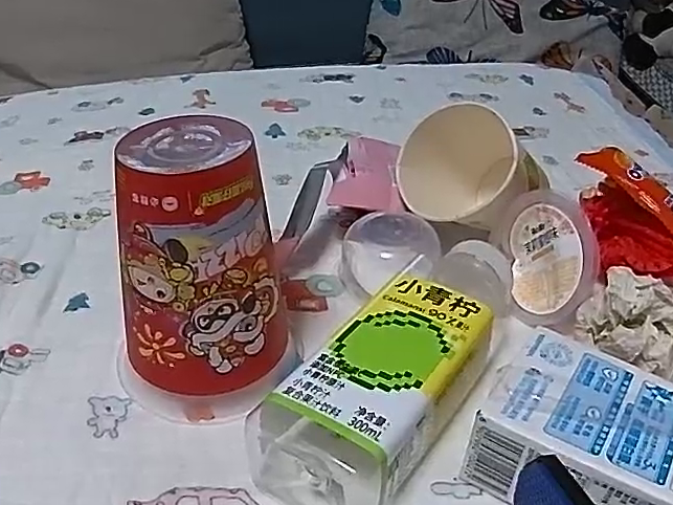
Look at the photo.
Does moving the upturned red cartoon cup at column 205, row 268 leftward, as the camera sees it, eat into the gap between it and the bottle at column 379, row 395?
no
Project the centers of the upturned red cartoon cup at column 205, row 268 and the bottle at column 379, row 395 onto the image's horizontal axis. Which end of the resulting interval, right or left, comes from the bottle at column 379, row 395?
right
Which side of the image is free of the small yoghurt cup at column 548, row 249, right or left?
left
